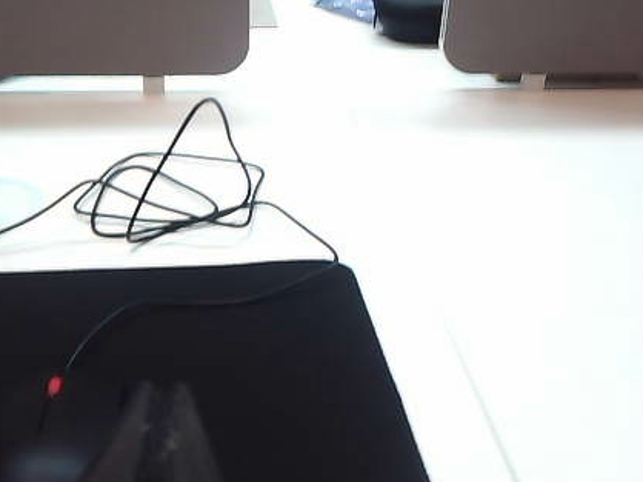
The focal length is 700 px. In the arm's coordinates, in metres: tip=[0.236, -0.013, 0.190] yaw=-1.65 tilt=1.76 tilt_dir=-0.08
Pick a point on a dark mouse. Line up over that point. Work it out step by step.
Dark mouse: pixel (31, 453)
Spot straight below the gripper: below the image
Gap right in the image ≈ -0.071 m
Gap up in the image ≈ 0.133 m
Image right, in the arm's axes = (cos(yaw), sin(yaw)) = (cos(-1.65), sin(-1.65)) = (-0.079, -0.997)
Image up, in the arm's axes = (-sin(yaw), cos(yaw)) = (0.997, -0.079)
Move = gap right × image right + gap up × image up = -0.071 × (-0.079, -0.997) + 0.133 × (0.997, -0.079) = (0.138, 0.060) m
New position = tip + move = (0.236, -0.013) + (0.138, 0.060) = (0.374, 0.047) m
Length of the move = √(0.138² + 0.060²) = 0.150 m
Lined up before the move (within 0.02 m)? 0.150 ≥ 0.02, so no
